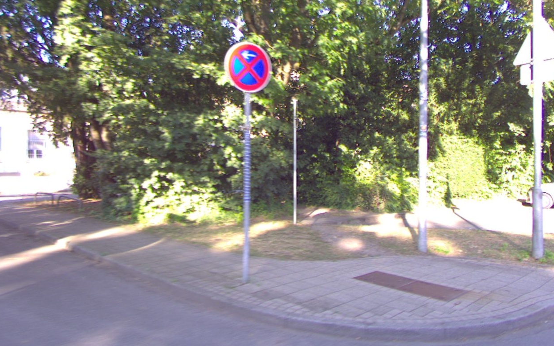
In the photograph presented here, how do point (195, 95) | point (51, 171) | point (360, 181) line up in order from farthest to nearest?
point (51, 171) > point (360, 181) > point (195, 95)

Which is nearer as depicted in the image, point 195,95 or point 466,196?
point 195,95

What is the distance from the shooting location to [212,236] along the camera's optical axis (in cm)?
866

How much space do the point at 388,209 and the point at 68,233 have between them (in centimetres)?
957

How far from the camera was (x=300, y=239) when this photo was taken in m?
8.62

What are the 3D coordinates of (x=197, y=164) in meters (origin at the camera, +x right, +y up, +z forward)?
(-2.02, 0.21, 11.04)

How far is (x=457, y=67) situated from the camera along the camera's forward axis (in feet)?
59.7

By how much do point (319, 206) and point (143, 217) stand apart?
6.33 meters

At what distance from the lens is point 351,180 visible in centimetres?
1527

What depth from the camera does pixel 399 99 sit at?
18.0 m

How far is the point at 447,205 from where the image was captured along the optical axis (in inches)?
628

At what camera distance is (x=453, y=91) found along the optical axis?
17.4 metres

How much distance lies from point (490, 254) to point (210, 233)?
5109 millimetres

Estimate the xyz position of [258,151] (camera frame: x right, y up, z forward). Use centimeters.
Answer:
(-45, 51, 1081)

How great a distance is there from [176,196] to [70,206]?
472 cm

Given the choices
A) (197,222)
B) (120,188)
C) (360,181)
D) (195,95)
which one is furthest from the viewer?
(360,181)

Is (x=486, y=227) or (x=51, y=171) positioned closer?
(x=486, y=227)

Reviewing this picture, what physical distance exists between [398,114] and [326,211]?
641cm

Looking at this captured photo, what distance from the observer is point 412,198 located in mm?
15193

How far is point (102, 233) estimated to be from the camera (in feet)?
28.5

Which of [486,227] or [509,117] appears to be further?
[509,117]

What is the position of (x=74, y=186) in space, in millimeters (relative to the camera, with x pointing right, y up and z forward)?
(-8409, -557, 17840)

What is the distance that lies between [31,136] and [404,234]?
91.4ft
